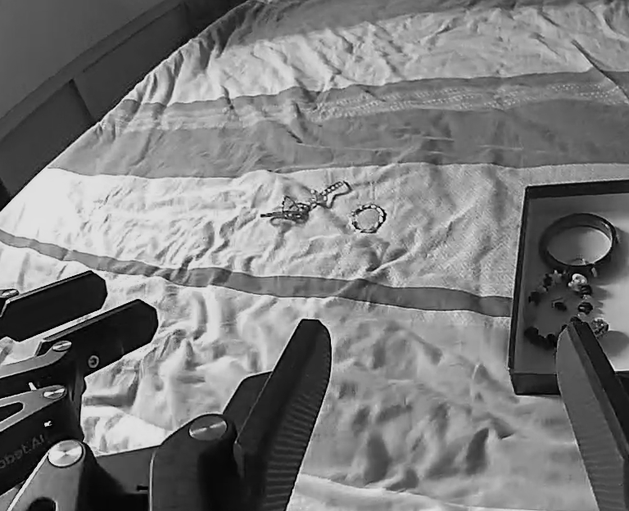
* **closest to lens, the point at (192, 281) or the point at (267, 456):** the point at (267, 456)
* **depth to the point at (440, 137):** 623 millimetres
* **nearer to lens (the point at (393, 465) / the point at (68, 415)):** the point at (68, 415)
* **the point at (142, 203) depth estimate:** 764 millimetres
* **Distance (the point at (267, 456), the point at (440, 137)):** 591 millimetres
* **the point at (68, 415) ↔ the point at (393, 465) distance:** 267 millimetres
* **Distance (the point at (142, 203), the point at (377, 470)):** 572 millimetres
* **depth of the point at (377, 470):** 344 millimetres
